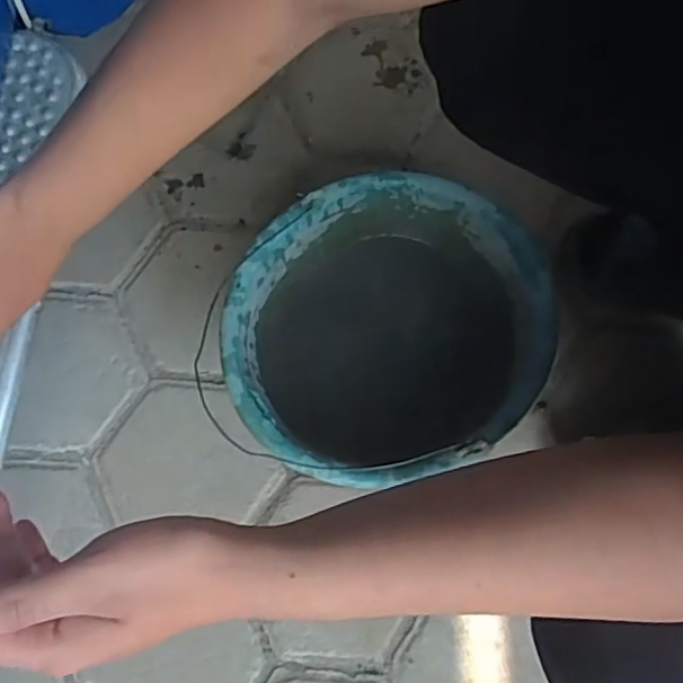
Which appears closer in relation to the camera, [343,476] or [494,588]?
[494,588]

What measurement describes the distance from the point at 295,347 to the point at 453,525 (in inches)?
18.97

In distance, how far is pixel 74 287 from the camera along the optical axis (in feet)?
2.733

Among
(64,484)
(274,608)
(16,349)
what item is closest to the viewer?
(274,608)

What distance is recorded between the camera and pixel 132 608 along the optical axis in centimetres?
29.5

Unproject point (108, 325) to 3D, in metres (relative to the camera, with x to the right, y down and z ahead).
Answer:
(-0.283, -0.020, 0.823)

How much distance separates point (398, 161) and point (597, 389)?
0.383 m

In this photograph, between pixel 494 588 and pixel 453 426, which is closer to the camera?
pixel 494 588

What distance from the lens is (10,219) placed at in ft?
1.538

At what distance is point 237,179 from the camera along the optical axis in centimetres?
87.1

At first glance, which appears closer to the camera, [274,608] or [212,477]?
[274,608]

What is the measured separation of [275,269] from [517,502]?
39.0 cm

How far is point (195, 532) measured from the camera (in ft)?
1.043

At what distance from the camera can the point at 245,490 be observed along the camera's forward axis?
78.5 centimetres

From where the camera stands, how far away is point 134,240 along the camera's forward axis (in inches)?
33.66

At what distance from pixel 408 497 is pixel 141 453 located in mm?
502

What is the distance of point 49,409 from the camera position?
802 millimetres

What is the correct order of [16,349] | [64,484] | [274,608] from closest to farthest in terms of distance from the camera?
[274,608] → [16,349] → [64,484]

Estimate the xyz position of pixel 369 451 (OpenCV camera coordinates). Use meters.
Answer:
(0.032, 0.127, 0.784)

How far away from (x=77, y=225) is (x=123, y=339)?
35.0cm

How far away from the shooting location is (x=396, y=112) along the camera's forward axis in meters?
0.897

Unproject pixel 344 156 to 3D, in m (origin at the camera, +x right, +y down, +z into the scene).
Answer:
(0.004, -0.245, 0.894)

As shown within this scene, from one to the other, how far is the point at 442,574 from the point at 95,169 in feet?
1.099
